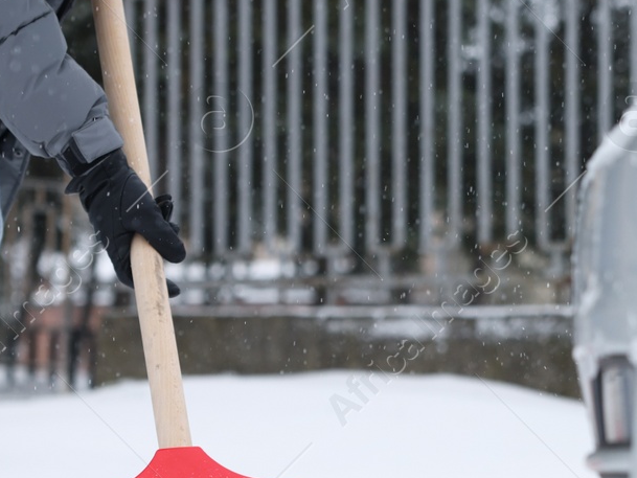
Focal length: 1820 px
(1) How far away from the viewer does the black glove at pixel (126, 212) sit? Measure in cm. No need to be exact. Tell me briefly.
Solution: Close to 175 cm.
